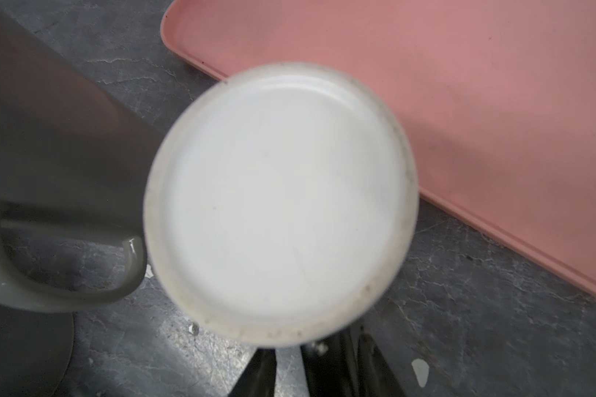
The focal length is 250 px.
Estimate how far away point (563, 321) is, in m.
0.130
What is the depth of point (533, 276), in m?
0.137
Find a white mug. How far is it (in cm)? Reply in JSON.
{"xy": [282, 193], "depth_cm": 6.1}
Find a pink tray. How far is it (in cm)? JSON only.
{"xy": [516, 86], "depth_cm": 16.3}
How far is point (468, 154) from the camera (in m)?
0.157
